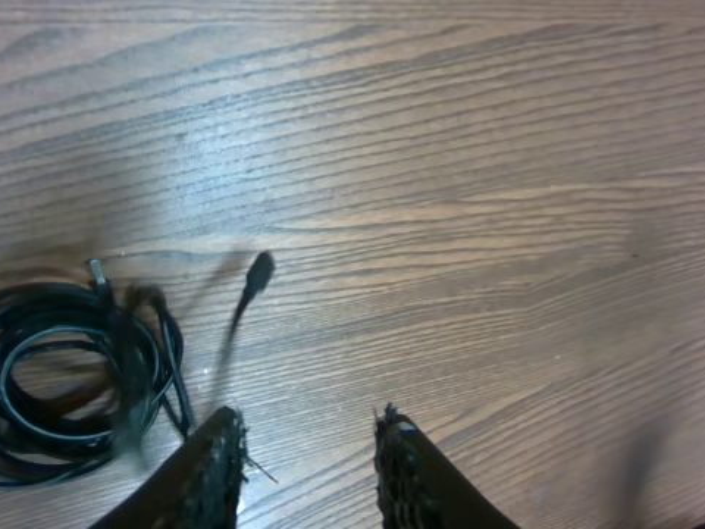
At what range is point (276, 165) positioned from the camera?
0.970ft

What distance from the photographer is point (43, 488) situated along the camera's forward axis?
262mm

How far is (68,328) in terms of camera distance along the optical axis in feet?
0.81

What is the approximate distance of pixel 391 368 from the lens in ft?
1.14

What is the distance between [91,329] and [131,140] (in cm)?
10.8

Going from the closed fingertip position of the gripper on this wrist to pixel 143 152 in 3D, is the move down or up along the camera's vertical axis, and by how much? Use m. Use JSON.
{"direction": "up", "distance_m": 0.098}

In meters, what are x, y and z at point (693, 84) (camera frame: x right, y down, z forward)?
(0.295, -0.156, 0.434)

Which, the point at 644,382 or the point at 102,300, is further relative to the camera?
the point at 644,382

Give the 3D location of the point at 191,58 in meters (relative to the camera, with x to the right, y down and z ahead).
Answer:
(-0.093, -0.119, 0.268)

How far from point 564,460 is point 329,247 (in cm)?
29.3

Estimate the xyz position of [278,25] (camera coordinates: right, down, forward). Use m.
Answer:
(-0.045, -0.145, 0.286)

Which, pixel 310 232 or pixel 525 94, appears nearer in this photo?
pixel 310 232

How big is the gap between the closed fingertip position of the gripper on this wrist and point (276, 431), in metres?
0.24

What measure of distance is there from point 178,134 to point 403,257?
16.8cm

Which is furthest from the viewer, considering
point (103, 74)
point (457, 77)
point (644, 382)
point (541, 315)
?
point (644, 382)

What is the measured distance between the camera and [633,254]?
43.0 cm

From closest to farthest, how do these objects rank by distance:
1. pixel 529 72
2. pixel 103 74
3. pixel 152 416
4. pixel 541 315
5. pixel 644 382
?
pixel 103 74 → pixel 152 416 → pixel 529 72 → pixel 541 315 → pixel 644 382

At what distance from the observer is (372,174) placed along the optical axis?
322 millimetres

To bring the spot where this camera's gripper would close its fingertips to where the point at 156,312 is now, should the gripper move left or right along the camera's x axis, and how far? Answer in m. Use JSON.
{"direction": "left", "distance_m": 0.109}

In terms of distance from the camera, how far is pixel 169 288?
27.8 centimetres

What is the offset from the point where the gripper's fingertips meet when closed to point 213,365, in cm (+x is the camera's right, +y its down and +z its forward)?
(-7.9, 2.9, 20.0)

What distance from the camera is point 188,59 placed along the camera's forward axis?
0.27 metres

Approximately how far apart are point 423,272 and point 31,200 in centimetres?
25.0

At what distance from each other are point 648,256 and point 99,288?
442mm

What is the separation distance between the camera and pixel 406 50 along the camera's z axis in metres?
0.32

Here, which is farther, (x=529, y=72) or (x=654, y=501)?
(x=654, y=501)

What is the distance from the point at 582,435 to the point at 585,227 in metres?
0.18
